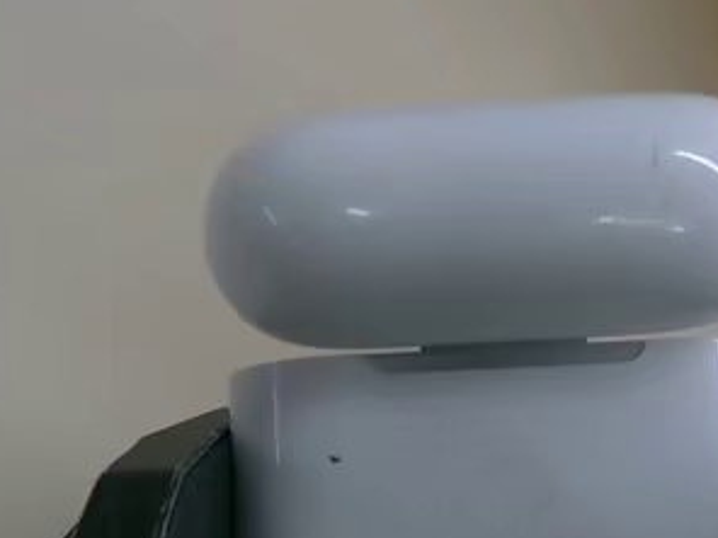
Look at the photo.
real distance the small glossy white rounded case at (505, 507) to point (636, 265)	23 mm.
depth at point (634, 173)	75 mm.
d(point (527, 384), point (360, 236))	20 mm.
